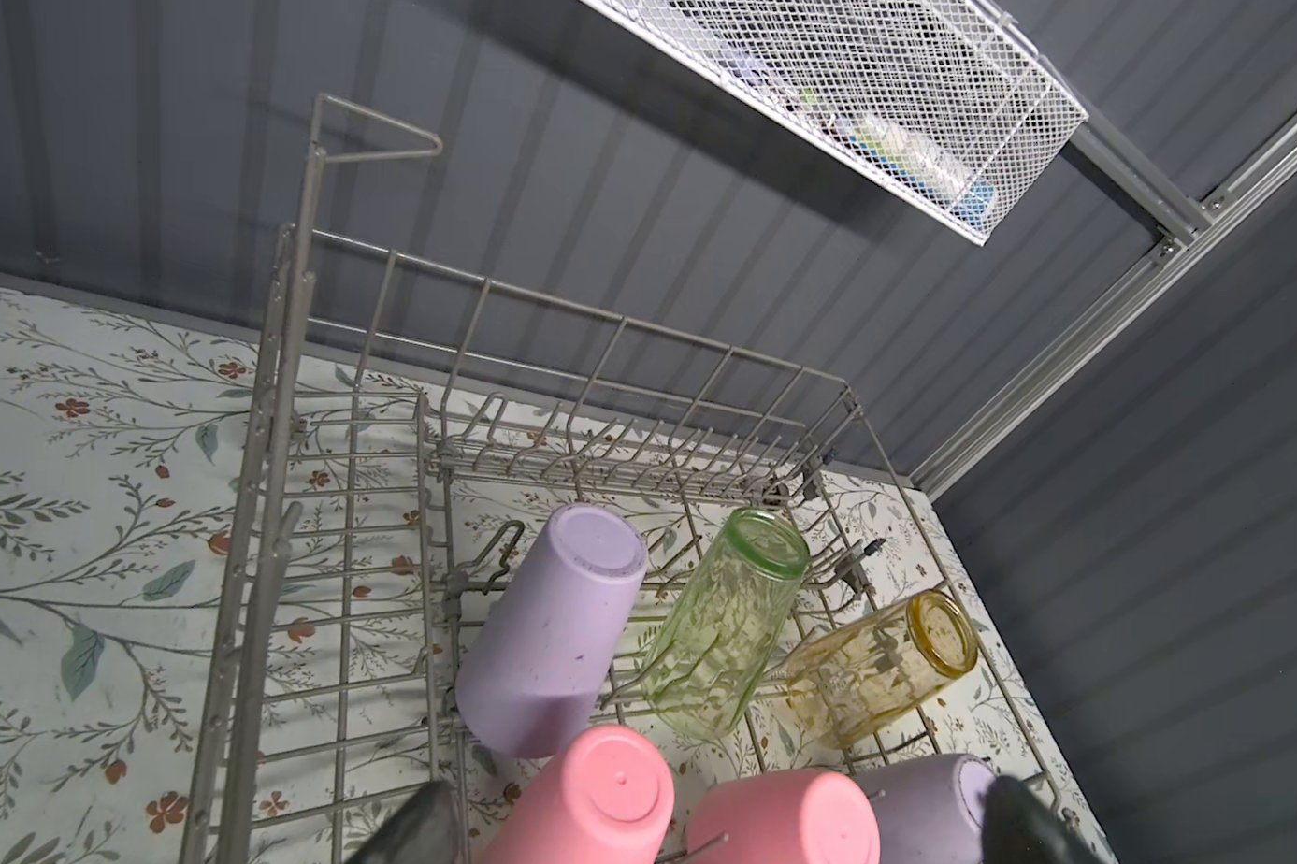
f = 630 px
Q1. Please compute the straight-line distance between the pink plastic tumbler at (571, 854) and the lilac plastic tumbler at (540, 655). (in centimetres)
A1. around 9.4cm

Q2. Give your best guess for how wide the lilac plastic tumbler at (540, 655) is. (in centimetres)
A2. around 7.2cm

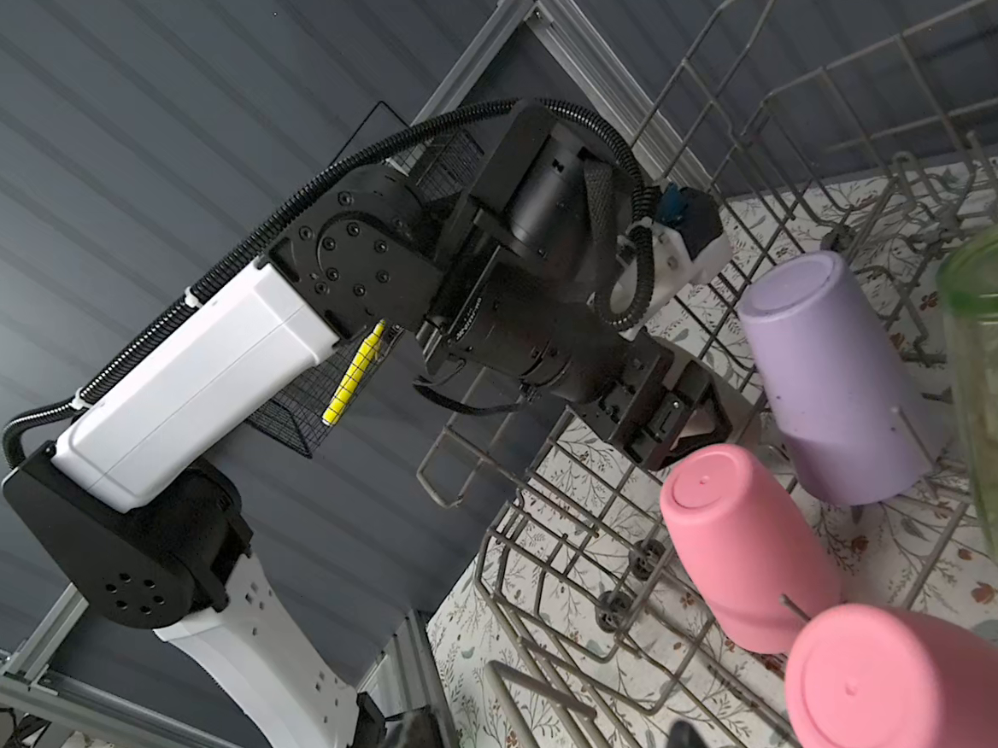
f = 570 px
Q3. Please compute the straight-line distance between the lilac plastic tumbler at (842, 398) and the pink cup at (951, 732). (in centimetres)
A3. around 17.1cm

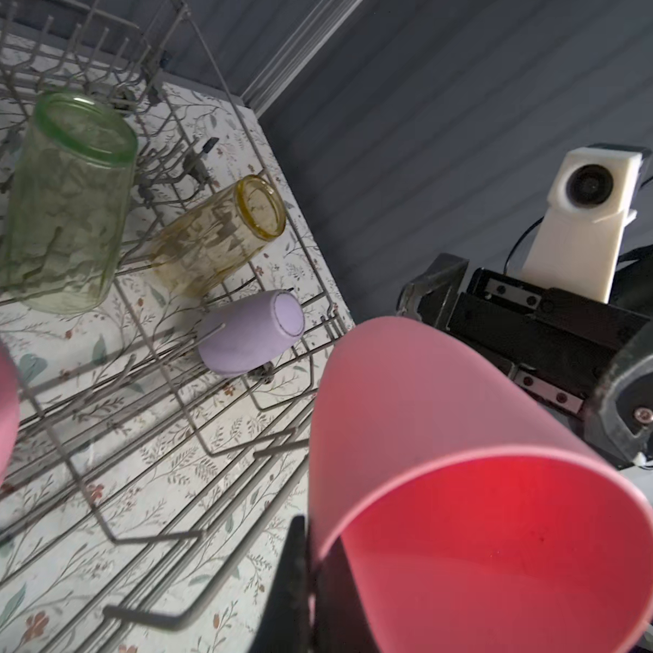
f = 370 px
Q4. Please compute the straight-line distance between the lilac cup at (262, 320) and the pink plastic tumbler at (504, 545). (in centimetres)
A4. around 27.7cm

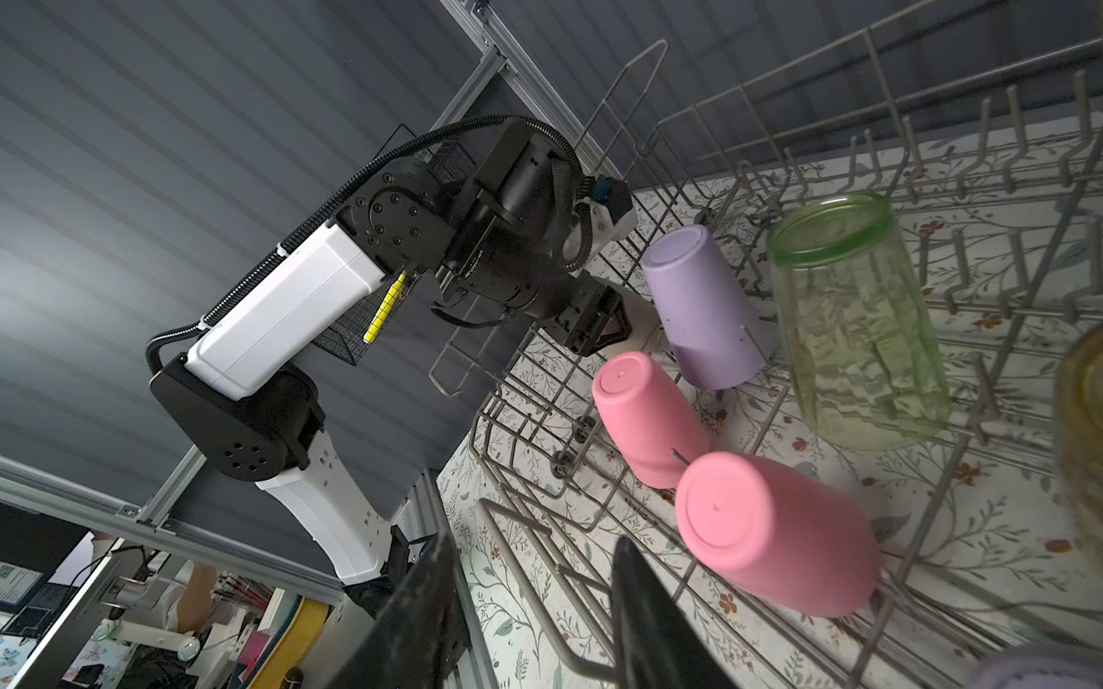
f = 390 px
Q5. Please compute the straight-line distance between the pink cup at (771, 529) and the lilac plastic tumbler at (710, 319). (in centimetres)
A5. around 17.1cm

